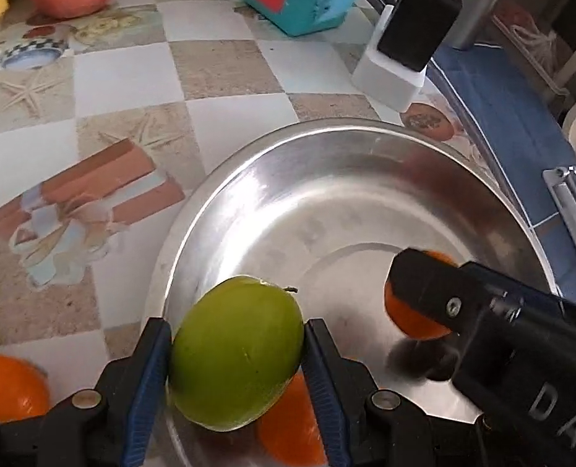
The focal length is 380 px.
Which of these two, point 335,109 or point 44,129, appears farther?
point 335,109

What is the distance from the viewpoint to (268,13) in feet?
0.881

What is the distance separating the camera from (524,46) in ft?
1.406

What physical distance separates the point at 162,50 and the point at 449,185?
20.7 cm

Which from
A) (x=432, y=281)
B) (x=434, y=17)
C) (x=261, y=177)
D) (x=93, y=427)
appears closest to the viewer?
(x=93, y=427)

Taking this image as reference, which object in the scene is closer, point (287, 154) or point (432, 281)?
point (432, 281)

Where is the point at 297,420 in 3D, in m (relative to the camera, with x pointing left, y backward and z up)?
(-0.005, -0.129, -0.069)

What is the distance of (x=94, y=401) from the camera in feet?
0.220

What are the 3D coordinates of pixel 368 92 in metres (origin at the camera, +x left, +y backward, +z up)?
(-0.062, -0.265, 0.103)

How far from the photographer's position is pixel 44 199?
163mm

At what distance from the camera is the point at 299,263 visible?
18.9 cm

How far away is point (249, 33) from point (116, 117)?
13.0cm

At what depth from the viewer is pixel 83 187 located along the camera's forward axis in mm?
172

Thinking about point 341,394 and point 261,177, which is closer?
point 341,394

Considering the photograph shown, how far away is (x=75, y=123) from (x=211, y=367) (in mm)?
167

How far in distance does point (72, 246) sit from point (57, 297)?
0.085 ft

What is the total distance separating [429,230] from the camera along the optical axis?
222 millimetres

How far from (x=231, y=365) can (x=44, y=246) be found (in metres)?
0.120

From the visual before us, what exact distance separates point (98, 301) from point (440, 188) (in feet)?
0.657

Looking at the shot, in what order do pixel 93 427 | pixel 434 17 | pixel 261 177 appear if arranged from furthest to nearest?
pixel 434 17, pixel 261 177, pixel 93 427

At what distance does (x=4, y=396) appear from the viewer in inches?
3.89

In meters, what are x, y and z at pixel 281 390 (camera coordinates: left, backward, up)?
(0.001, -0.109, -0.048)

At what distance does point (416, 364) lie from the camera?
0.175 metres
